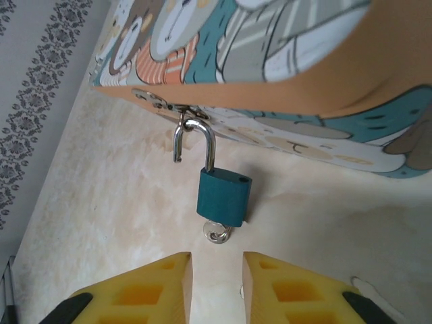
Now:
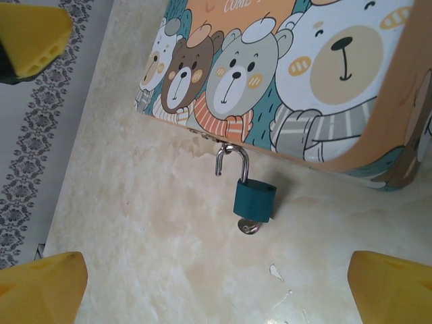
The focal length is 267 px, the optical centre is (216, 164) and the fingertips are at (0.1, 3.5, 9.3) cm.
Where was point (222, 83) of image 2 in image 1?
[170, 17]
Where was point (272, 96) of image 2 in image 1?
[225, 4]
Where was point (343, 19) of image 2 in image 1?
out of view
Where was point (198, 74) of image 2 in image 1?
[148, 19]
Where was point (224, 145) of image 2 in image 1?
[183, 119]
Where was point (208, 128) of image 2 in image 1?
[146, 78]
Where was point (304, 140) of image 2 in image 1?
[266, 46]
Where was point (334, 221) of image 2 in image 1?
[327, 224]
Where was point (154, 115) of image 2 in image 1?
[100, 83]
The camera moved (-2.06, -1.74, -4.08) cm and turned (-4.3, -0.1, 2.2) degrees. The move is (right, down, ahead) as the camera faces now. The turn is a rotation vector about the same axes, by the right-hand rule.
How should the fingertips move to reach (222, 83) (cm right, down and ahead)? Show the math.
Match in image 1: (170, 17)
Lens distortion: small
Without the rotation = (170, 17) rotated by (4.3, 0.1, -2.2) degrees = (162, -8)
Shift in y = -8 - 83 = -91 px
Pixels from centre = -8 - 164 = -172 px
Depth = (focal length * move down - pixels from centre * move ahead) / shift = (267 * (-1.74) - (-172) * (-4.08)) / (-91) = (-464.58 - 701.76) / (-91) = -1166.34 / (-91) = 12.8 cm
Right of the camera = (x - centre x) * depth / focal length = (222 - 216) * 12.8 / 267 = 0.3 cm
Down from the camera = (y - centre y) * depth / focal length = (83 - 164) * 12.8 / 267 = -3.9 cm
Offset = (right, down, depth) - fingertips = (0.3, -3.9, 12.8) - (0.1, 3.5, 9.3) = (0.2, -7.4, 3.5) cm
Would closing now pinch that exact spot? no
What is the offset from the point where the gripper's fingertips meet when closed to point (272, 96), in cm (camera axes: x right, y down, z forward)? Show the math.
Match in image 1: (225, 4)
Lens distortion: small
Without the rotation = (225, 4) rotated by (4.3, 0.1, -2.2) degrees = (219, -25)
Shift in y = -25 - 96 = -121 px
Pixels from centre = -25 - 164 = -189 px
Depth = (focal length * move down - pixels from centre * move ahead) / shift = (267 * (-1.74) - (-189) * (-4.08)) / (-121) = (-464.58 - 771.12) / (-121) = -1235.7 / (-121) = 10.2 cm
Right of the camera = (x - centre x) * depth / focal length = (272 - 216) * 10.2 / 267 = 2.1 cm
Down from the camera = (y - centre y) * depth / focal length = (96 - 164) * 10.2 / 267 = -2.6 cm
Offset = (right, down, depth) - fingertips = (2.1, -2.6, 10.2) - (0.1, 3.5, 9.3) = (2.0, -6.1, 0.9) cm
Would closing now pinch that exact spot? no
